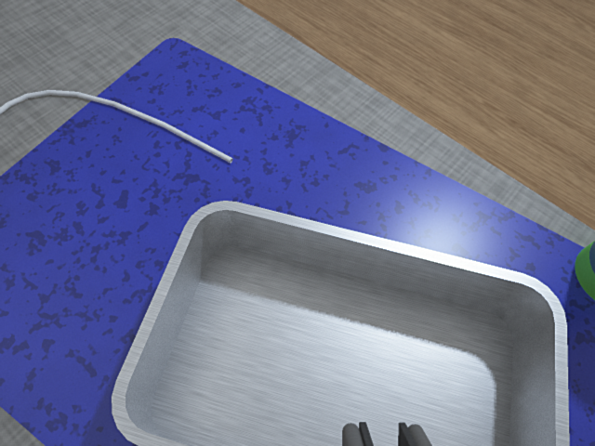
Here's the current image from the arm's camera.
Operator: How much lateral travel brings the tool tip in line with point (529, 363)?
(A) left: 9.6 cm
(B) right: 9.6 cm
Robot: (B)
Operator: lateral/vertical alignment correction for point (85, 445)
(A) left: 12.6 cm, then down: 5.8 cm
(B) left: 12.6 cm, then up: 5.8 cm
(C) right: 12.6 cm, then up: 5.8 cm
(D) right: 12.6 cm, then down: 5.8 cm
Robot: (A)
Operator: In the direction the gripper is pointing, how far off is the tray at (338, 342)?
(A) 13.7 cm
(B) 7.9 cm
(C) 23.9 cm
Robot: (A)
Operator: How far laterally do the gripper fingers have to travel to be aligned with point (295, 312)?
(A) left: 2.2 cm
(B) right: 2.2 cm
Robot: (A)
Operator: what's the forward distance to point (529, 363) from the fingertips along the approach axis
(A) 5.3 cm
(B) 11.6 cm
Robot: (B)
